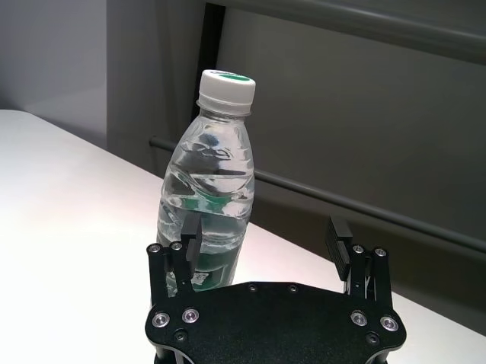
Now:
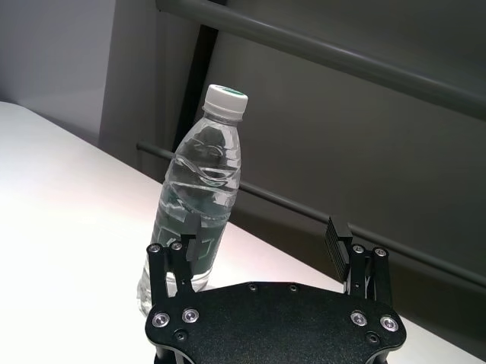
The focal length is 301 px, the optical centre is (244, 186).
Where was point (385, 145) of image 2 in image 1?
[421, 118]
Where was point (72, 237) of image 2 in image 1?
[75, 256]
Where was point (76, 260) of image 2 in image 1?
[79, 285]
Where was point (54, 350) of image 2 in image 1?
out of view
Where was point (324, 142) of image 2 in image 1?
[351, 120]
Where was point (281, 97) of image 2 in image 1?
[299, 74]
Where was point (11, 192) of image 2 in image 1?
[10, 209]
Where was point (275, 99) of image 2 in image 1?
[292, 78]
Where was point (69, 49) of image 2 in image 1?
[64, 45]
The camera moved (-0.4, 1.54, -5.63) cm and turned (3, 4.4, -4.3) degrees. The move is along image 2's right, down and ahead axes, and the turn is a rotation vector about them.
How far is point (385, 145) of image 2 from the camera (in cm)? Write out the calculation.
In image 1: (421, 118)
Lens distortion: small
Corrected for the turn = (421, 118) rotated by (-3, -4.4, 4.3) degrees = (394, 149)
Disparity in x = 394 - 385 = 9 px, too small to triangulate
Depth ≈ 77.6 cm
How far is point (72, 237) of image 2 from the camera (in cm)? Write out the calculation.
In image 1: (75, 256)
Lens distortion: small
Corrected for the turn = (75, 256) rotated by (-3, -4.4, 4.3) degrees = (35, 262)
Disparity in x = 35 - 72 = -37 px
Pixels from centre = 35 - 244 = -209 px
Depth = (focal length · move right - pixels from centre · move ahead) / disparity = (301 · (-0.4) - (-209) · (-5.63)) / (-37) = (-120.4 - 1176.67) / (-37) = -1297.07 / (-37) = 35.1 cm
